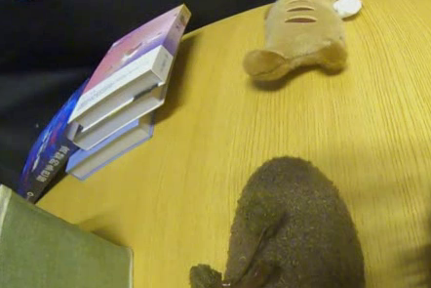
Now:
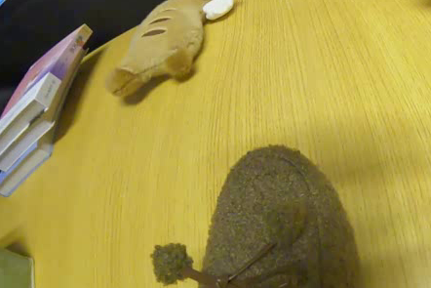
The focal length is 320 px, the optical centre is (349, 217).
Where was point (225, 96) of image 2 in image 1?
[392, 95]
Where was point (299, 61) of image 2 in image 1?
out of view
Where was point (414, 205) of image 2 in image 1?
out of view
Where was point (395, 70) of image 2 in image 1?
out of view
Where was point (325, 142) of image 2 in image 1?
out of view
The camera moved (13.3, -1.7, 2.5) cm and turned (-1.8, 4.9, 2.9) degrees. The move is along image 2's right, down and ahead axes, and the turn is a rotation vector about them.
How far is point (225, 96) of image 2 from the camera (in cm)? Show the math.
Same point in image 1: (392, 95)
Lens distortion: too large to triangulate
Depth by eye: about 27.9 cm
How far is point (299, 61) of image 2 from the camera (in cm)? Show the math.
Same point in image 1: out of view, so can't triangulate
Depth by eye: about 28.1 cm
